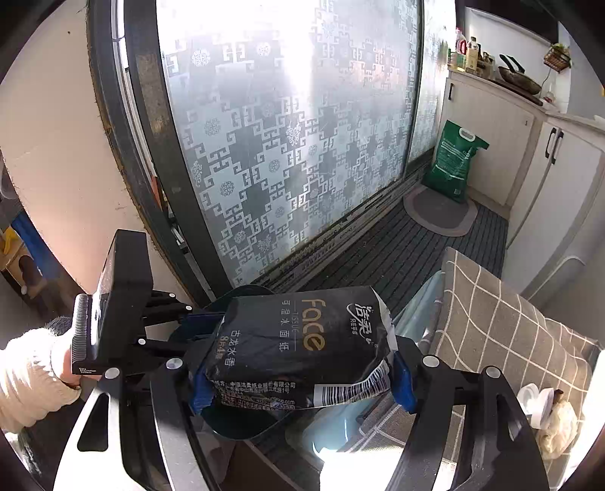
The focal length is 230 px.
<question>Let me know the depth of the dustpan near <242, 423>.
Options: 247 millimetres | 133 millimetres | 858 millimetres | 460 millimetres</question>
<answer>247 millimetres</answer>
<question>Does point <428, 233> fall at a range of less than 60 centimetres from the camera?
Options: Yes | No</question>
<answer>No</answer>
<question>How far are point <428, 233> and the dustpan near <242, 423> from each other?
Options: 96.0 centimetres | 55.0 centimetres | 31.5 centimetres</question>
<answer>96.0 centimetres</answer>
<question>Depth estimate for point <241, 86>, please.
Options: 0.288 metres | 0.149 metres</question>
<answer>0.288 metres</answer>
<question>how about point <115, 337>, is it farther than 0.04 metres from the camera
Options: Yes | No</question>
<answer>Yes</answer>
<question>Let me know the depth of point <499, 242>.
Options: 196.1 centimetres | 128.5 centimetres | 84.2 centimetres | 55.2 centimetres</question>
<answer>84.2 centimetres</answer>
